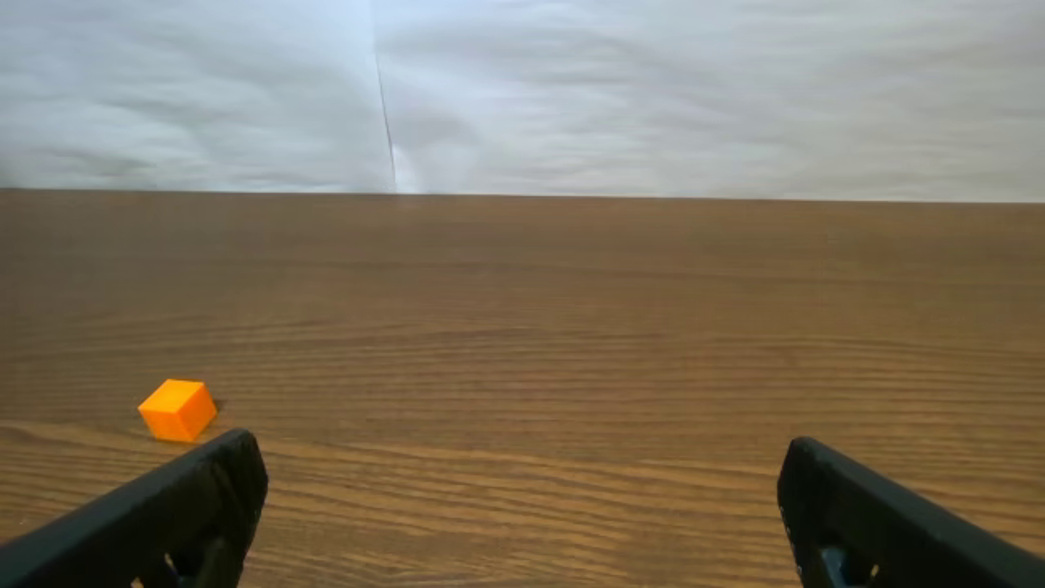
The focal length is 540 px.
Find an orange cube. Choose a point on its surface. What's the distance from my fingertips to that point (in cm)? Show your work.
Where the fingertips would meet: pixel (525, 458), depth: about 9.8 cm
Orange cube: pixel (180, 410), depth: about 31.5 cm
Forward = object depth - fingertip depth = 31.5 - 9.8 = 21.7 cm
Right of the fingertips: about -20.5 cm
Down from the fingertips: about 3.7 cm
Straight-line distance = sqrt(forward^2 + right^2 + down^2) = sqrt(21.7^2 + (-20.5)^2 + 3.7^2) = 30.1 cm
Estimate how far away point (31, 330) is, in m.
0.428
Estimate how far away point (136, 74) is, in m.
0.602
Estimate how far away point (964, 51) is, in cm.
50.0
